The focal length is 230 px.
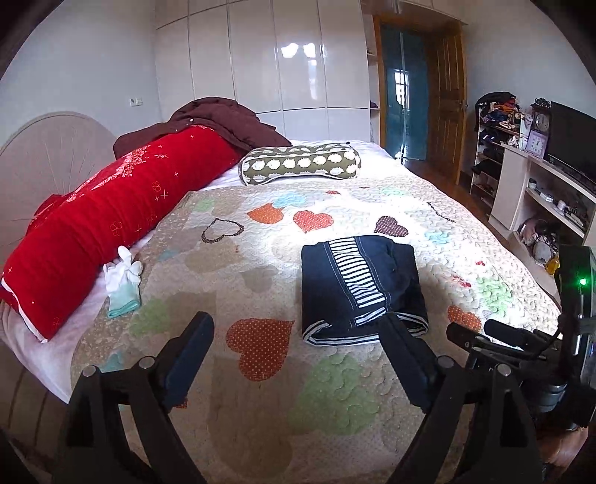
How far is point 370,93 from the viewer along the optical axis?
216.7 cm

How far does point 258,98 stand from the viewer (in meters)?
1.798

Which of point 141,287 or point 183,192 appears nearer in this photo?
point 141,287

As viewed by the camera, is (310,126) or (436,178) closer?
(310,126)

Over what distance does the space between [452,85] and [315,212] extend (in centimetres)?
273.3

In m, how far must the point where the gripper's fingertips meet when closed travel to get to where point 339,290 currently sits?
0.152

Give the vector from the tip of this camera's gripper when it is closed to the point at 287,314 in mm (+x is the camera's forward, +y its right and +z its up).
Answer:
(175, -12, -52)

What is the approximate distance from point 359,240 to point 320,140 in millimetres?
2003

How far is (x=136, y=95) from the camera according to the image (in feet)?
4.466

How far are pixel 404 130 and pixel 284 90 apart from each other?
76.72 inches

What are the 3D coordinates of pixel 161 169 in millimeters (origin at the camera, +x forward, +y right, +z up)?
(552, -390, 235)

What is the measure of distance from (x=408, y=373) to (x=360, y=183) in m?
0.677

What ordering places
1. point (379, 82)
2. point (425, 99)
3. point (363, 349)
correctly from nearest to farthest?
point (363, 349), point (379, 82), point (425, 99)

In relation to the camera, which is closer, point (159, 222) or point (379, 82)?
point (159, 222)

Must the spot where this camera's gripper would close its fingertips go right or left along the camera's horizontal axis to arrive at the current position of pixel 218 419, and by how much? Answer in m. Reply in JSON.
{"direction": "left", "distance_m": 0.084}

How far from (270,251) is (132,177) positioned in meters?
0.445

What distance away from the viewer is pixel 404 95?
241.1 cm

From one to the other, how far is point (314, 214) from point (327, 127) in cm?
181.4

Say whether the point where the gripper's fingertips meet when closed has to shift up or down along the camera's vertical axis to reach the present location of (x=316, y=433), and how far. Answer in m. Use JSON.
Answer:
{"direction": "down", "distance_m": 0.148}

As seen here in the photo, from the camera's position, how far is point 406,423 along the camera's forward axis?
16.7 centimetres

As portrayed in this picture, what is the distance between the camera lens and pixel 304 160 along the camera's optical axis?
71.3cm

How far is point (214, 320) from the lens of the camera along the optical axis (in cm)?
30.5

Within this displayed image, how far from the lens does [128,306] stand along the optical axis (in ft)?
1.030

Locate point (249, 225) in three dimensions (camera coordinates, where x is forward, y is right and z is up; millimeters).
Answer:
(525, -109, 59)

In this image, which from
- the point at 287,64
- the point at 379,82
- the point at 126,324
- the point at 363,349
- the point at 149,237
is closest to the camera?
the point at 363,349

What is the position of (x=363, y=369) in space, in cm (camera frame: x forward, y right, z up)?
(22.9, 7.7, -13.5)

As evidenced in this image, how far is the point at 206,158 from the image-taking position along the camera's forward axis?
0.749 meters
